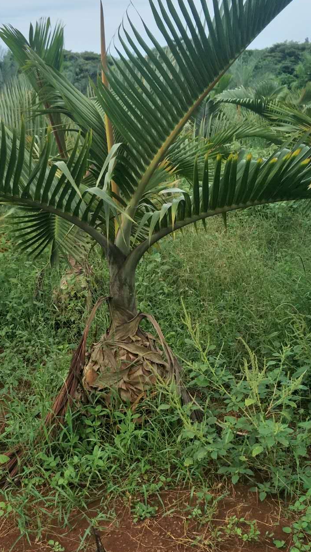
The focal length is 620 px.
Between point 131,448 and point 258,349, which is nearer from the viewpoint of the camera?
point 131,448

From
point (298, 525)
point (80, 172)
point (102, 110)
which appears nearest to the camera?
point (298, 525)

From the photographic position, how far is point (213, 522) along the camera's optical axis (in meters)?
2.24

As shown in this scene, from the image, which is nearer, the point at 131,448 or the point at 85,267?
the point at 131,448

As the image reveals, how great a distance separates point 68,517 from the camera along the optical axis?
2296 millimetres

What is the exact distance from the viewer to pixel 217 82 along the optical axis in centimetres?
251

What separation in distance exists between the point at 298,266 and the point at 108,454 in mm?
2229

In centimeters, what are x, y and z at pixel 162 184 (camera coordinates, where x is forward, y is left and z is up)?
(306, -3, 44)

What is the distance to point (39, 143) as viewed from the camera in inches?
152

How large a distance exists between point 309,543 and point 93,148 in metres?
1.83

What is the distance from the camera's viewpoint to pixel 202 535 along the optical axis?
217 cm

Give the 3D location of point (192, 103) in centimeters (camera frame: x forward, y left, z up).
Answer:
(250, -14, 67)

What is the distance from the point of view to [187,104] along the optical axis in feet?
8.21

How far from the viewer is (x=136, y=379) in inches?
105

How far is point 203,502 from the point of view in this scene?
2.35 m

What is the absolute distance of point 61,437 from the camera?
261 centimetres

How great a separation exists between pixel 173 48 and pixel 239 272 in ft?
6.26

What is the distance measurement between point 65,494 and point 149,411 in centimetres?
56

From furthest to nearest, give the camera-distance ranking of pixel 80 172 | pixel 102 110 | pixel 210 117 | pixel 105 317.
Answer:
pixel 210 117, pixel 105 317, pixel 102 110, pixel 80 172

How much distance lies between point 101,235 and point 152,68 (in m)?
0.69

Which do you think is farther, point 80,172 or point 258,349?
point 258,349

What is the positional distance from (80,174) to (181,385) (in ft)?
3.28

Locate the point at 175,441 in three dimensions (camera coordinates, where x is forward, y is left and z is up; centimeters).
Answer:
(260, -9, -71)
